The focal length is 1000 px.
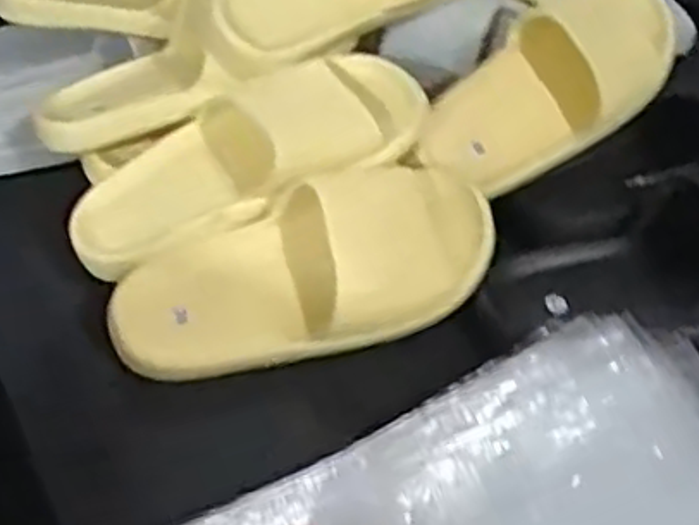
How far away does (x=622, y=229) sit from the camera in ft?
2.281

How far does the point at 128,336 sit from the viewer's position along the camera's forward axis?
63.7 cm

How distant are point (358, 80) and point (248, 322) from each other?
178mm

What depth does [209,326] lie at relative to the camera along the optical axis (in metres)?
0.635

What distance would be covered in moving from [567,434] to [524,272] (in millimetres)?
159

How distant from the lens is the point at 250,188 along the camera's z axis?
0.645 metres

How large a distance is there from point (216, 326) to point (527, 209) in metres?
0.243

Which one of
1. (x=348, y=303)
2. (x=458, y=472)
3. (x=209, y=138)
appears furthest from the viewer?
(x=209, y=138)

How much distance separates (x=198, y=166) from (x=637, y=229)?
29.9 cm

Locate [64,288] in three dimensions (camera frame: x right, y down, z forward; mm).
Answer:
(-198, 18, 693)

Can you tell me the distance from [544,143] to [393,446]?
293 millimetres

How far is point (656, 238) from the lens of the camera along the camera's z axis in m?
0.665

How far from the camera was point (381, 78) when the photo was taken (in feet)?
2.244

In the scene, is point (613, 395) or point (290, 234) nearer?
point (613, 395)

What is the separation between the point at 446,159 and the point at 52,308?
29.7 centimetres

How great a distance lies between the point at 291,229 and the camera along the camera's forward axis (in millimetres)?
643

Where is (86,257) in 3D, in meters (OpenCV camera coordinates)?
(-0.175, -0.003, 0.662)

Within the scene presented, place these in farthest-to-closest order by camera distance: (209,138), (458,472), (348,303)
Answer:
(209,138) → (348,303) → (458,472)

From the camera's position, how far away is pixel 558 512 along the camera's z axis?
523mm

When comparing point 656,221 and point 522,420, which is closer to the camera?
point 522,420

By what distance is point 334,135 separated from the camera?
0.665 meters

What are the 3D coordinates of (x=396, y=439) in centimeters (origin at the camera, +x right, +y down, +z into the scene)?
(2.6, 9.8, 55.3)
